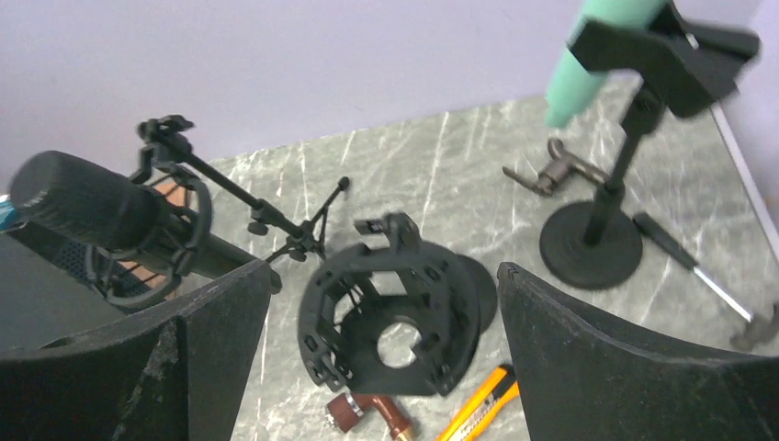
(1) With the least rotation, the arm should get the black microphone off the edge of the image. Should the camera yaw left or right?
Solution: right
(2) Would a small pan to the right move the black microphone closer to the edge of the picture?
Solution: yes
